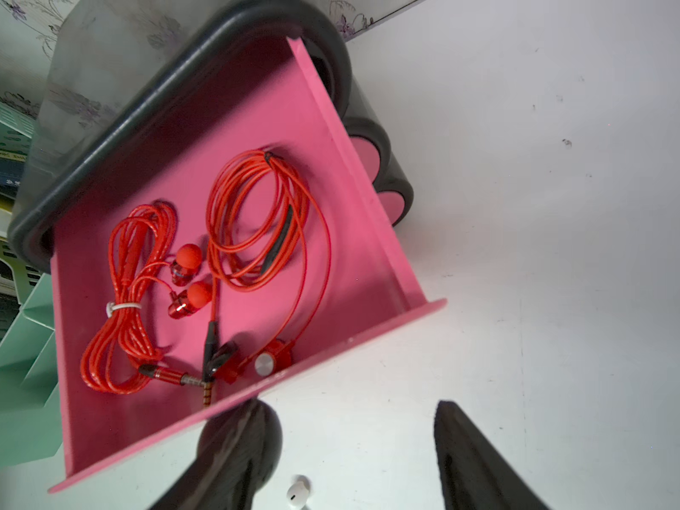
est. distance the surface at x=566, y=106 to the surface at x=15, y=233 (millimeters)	355
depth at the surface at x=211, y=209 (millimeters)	148
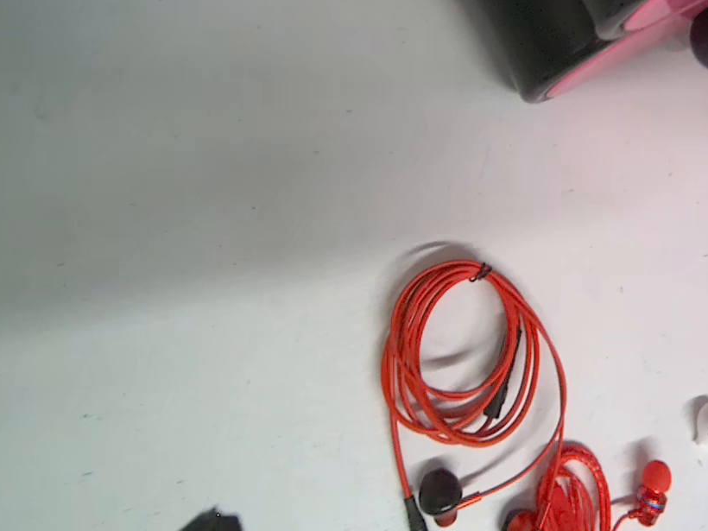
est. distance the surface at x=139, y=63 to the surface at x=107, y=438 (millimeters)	115
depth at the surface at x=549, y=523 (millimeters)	216
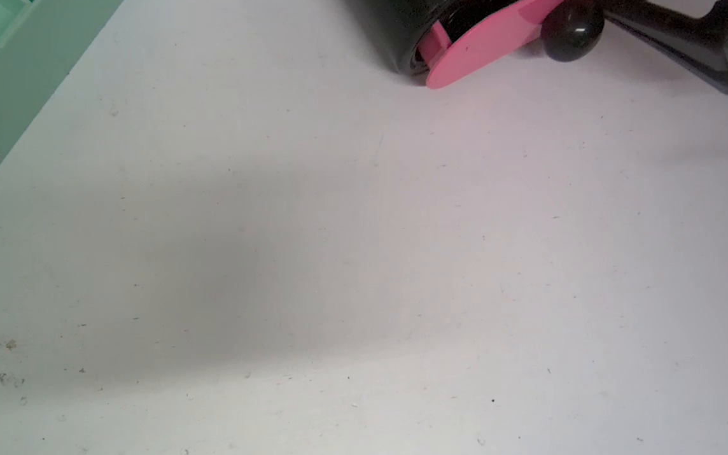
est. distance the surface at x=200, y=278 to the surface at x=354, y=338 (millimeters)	87
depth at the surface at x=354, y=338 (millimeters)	225
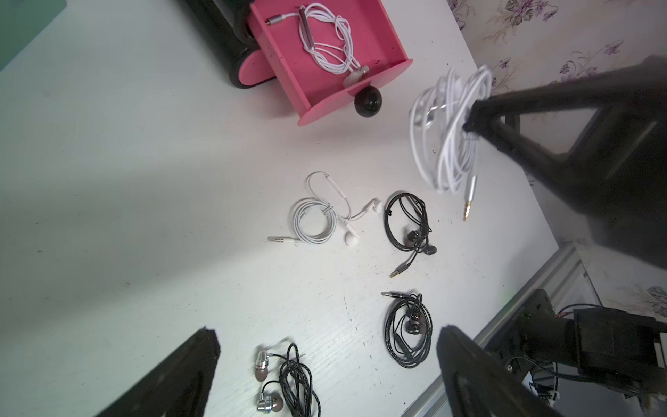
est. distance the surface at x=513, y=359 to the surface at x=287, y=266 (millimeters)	388
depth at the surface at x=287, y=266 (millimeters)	259
